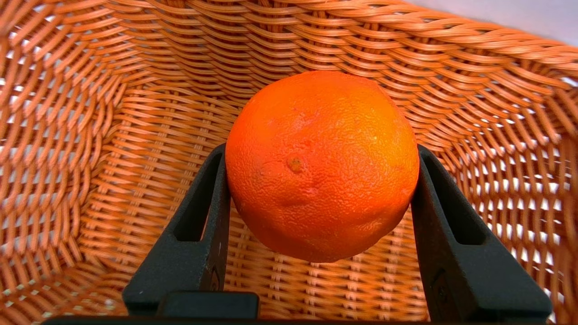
How far back from the lens is pixel column 483, row 186? (in inches) Reply in plain English. -> The depth of pixel column 483, row 186 is 6.8 in.
nearer the camera? pixel column 136, row 152 or pixel column 37, row 69
Reply in plain English. -> Of the two, pixel column 136, row 152 and pixel column 37, row 69, the one nearest the camera is pixel column 37, row 69.
Does the camera see pixel column 467, row 253 at a greater distance than pixel column 44, row 304? True or false? -> False
How much larger is the depth of pixel column 439, row 33 than that of pixel column 308, row 186? (in inches) Reply in plain English. -> The range offset of pixel column 439, row 33 beyond pixel column 308, row 186 is 1.7 in.
What's the as-the-crow-flies distance from pixel column 308, row 186 to pixel column 37, row 69? (in inches) Reply in plain English. -> In the real scene, pixel column 308, row 186 and pixel column 37, row 69 are separated by 6.1 in, point to point.
distance pixel column 483, row 186 and pixel column 439, row 33
(in inches) Reply in plain English. -> Going straight from pixel column 483, row 186 to pixel column 439, row 33 covers 3.8 in.
